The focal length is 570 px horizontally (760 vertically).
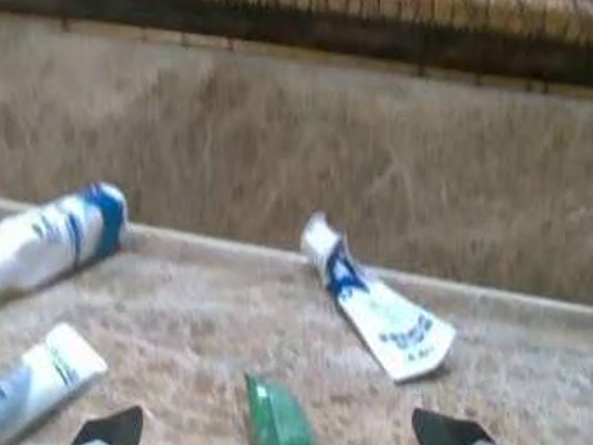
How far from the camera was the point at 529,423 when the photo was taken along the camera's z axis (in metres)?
0.335

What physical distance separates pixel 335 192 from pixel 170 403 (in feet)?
0.730

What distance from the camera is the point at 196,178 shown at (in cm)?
48.9

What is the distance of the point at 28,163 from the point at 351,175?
0.954 feet

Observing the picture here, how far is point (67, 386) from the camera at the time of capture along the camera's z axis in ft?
0.960

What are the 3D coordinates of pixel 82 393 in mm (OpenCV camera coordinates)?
(-117, 70, 301)

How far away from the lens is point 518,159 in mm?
461

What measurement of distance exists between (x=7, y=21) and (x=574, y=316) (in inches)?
19.86

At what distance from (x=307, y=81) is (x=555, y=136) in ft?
0.633

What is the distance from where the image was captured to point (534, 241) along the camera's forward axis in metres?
0.472

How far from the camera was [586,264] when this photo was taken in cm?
47.2

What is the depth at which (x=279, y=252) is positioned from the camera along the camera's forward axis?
494 mm

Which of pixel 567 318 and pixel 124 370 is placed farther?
pixel 567 318

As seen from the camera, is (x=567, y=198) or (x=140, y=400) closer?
(x=140, y=400)

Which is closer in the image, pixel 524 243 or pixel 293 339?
pixel 293 339

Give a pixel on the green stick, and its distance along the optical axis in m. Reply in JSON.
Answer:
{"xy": [279, 431], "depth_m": 0.261}

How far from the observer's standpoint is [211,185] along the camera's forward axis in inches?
19.27

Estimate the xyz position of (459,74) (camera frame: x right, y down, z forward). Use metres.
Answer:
(0.124, -0.086, 0.455)
